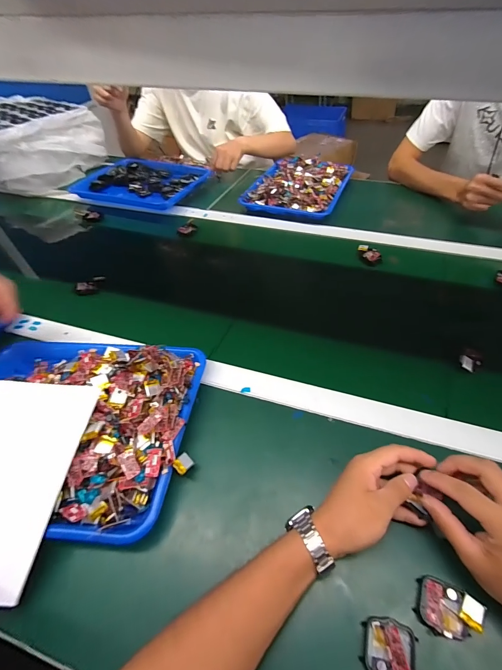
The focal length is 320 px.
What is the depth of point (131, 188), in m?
0.91
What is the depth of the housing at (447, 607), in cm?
29.8
